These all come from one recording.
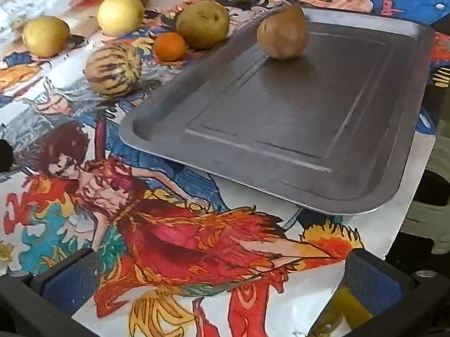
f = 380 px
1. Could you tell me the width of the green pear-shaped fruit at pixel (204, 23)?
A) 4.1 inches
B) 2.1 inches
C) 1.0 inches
B)
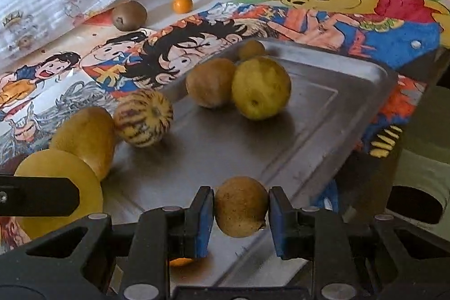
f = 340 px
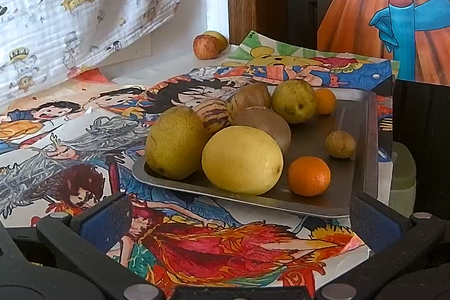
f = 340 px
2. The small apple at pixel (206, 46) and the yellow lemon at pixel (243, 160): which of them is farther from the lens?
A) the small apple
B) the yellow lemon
A)
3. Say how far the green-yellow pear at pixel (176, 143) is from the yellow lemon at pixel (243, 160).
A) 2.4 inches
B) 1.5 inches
A)
